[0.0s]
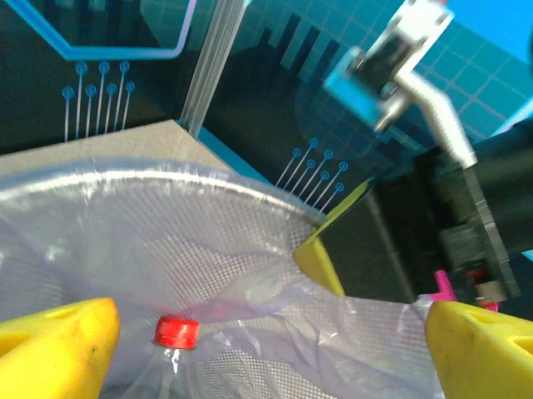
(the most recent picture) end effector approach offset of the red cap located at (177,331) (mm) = 87
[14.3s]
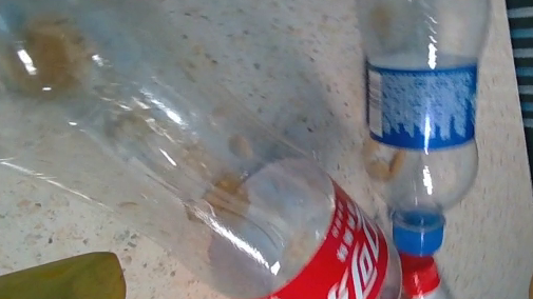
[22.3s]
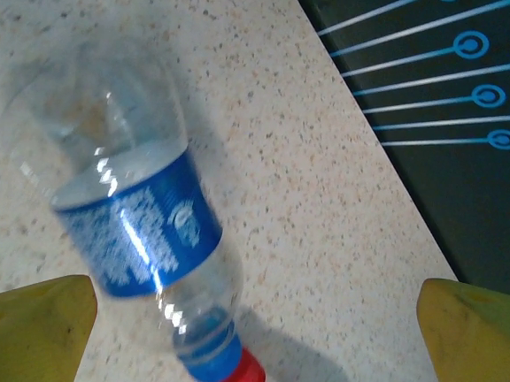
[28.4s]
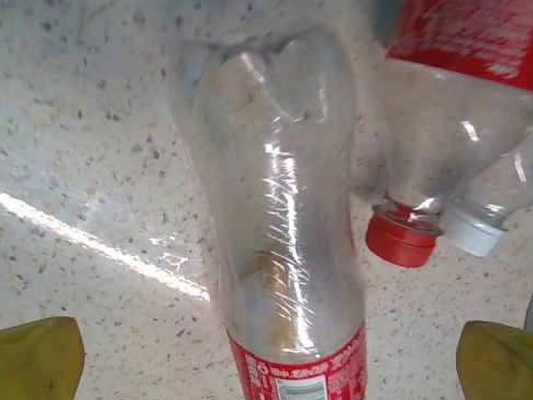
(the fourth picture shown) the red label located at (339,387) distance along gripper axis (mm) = 51
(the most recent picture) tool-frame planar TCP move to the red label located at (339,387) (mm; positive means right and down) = 30, 80
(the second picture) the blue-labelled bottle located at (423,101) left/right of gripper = right
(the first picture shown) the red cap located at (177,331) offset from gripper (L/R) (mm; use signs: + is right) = -64
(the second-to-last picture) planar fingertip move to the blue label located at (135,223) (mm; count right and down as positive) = -41, -3
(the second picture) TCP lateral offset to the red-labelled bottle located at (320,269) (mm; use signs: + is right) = -2
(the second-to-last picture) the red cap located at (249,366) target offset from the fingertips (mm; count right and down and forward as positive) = -3, 112, 52
